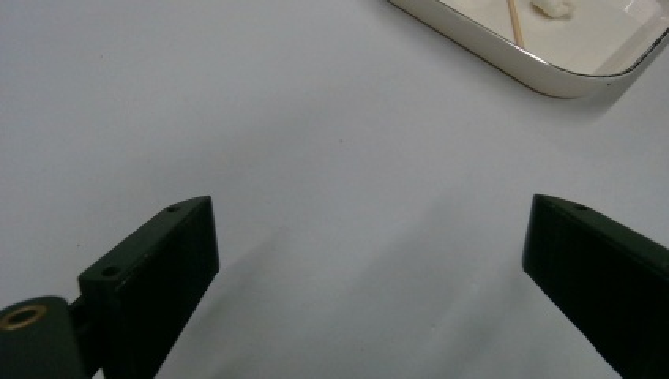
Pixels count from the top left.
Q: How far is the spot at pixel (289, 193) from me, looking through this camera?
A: Roughly 13.1 centimetres from the viewpoint.
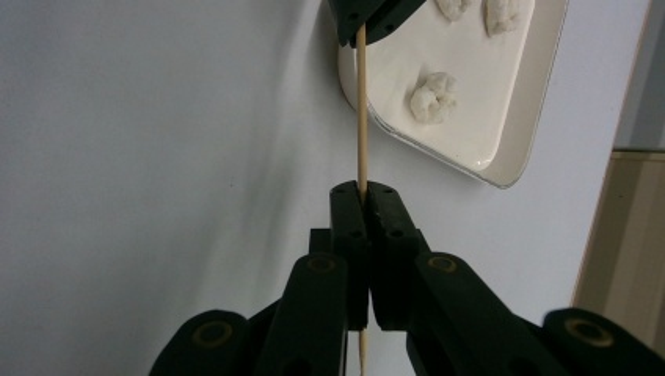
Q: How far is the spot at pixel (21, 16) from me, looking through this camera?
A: Roughly 7.7 centimetres from the viewpoint.
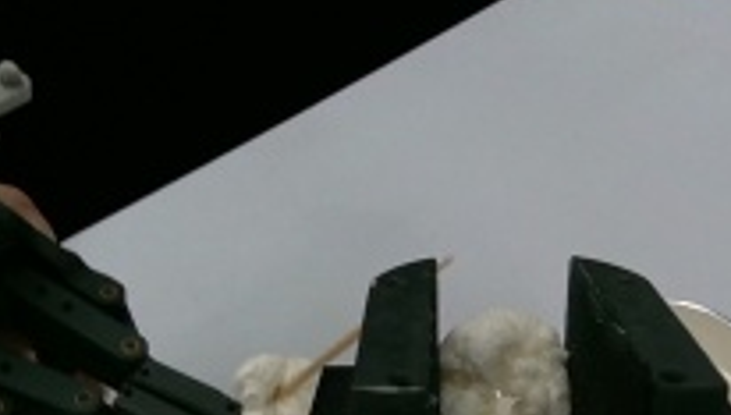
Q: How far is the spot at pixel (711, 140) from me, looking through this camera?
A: Roughly 36.3 centimetres from the viewpoint.
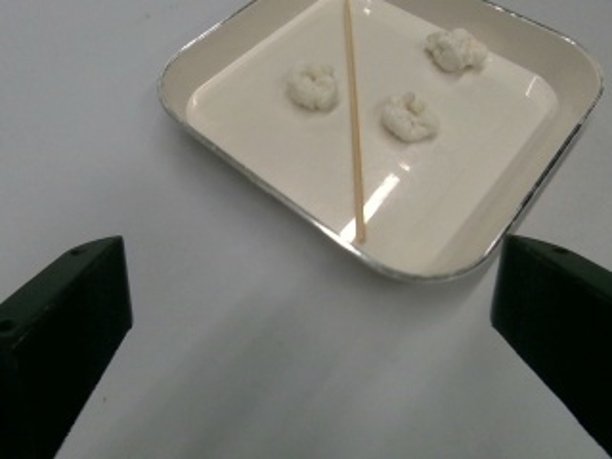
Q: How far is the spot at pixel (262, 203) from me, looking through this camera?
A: Roughly 16.6 centimetres from the viewpoint.
